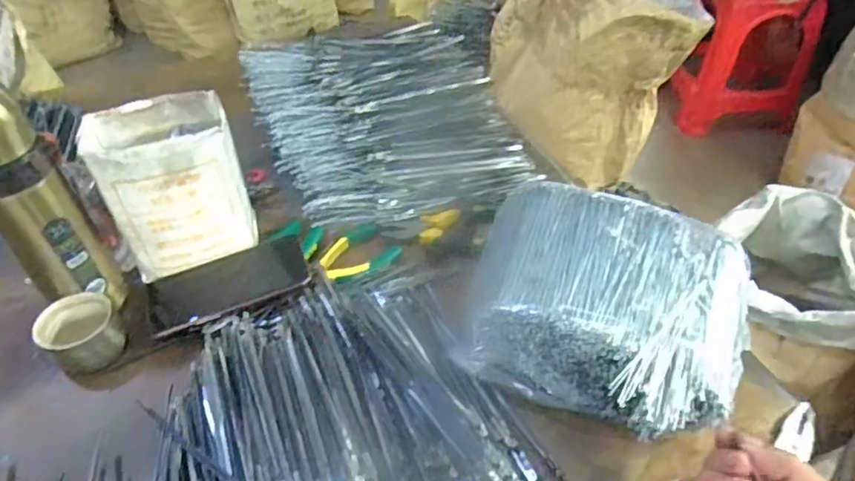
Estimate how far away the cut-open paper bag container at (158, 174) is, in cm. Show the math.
Edges: (137, 100), (193, 268)
Physical size ≈ 17.7 cm
Apparent size = sqrt((193 - 137)^2 + (268 - 100)^2) = 177 px
Focal length ≈ 580 px
Distance = focal length * physical size / apparent size = 580 * 17.7 / 177 = 58.0 cm
